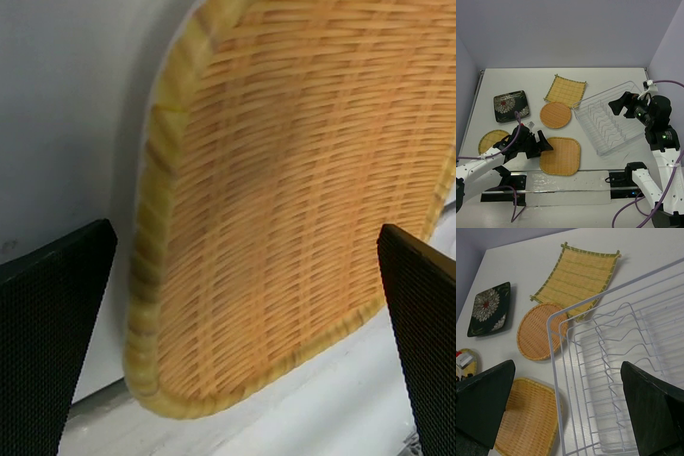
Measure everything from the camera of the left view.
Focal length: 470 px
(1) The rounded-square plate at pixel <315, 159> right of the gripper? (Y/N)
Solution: Y.
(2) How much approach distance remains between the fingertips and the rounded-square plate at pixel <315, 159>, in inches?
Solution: 1.7 inches.
